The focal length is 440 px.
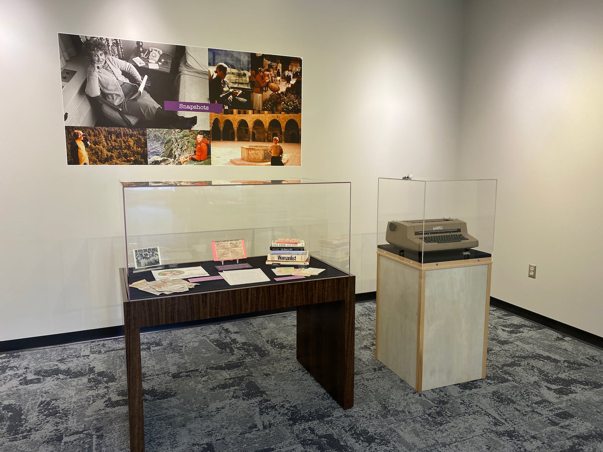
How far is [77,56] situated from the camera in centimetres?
312

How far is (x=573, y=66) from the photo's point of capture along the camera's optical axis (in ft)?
11.1

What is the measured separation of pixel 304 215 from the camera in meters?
2.69

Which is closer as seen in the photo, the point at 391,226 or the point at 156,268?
the point at 156,268

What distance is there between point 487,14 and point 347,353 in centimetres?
355

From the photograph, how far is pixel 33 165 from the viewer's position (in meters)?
3.11

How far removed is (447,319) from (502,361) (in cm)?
73

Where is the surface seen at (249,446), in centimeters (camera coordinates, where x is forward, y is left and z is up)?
(211, 25, -107)

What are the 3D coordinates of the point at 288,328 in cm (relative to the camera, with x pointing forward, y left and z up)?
(365, 11, -86)

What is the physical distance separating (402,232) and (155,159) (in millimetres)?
1991

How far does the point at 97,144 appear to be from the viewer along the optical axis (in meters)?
3.25

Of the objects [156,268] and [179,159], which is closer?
[156,268]

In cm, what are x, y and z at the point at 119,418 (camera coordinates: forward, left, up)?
(234, 98, -103)

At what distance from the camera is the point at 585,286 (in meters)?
3.37

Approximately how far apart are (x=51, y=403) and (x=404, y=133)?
3623mm

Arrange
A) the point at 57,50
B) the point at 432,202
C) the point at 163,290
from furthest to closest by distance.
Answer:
the point at 57,50 → the point at 432,202 → the point at 163,290

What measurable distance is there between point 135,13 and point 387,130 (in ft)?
7.84

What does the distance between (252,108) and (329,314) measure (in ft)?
6.53

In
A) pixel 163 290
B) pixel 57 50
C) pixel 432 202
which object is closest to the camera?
pixel 163 290

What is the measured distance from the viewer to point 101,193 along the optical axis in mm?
3314

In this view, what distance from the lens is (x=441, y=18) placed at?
4.32m

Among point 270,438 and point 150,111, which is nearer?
point 270,438

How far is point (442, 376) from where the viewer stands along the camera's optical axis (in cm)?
266
